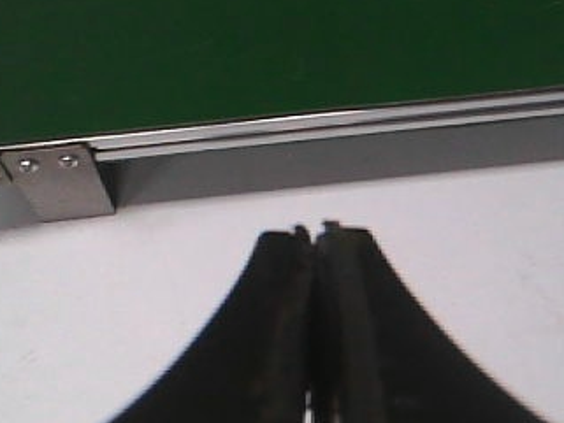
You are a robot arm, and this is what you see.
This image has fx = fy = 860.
(1) the camera and the surface at [350, 281] more than 5 centimetres apart?
Solution: yes
(2) How far off is the surface at [498, 99] from whoever took this picture? Give it in cm. A rough figure will do. Reply in plain English.
Solution: From the viewpoint of this photo, the surface at [498, 99] is 35 centimetres away.
(3) Could you work out the distance between the surface at [48, 395] and the surface at [95, 390]? Give it in cm. A rough figure will do. Reply in plain English.
Solution: Straight-line distance, the surface at [48, 395] to the surface at [95, 390]: 2 centimetres.
(4) Farther one, the surface at [563, 158] or the surface at [461, 118]? Reply in plain English.
Solution: Measured from the camera, the farther of the surface at [563, 158] and the surface at [461, 118] is the surface at [563, 158].
(5) From where this photo was taken, how far away is the surface at [480, 343]? Give it in cm. A rough figure will do. Reply in plain English.
Solution: From where the picture was taken, the surface at [480, 343] is about 38 centimetres away.
(6) In three-dimensional space, how far apart are the surface at [498, 99] and the surface at [480, 343]? Give it in cm. A rough figure will do. Reply in plain English.
Solution: The distance from the surface at [498, 99] to the surface at [480, 343] is 11 centimetres.
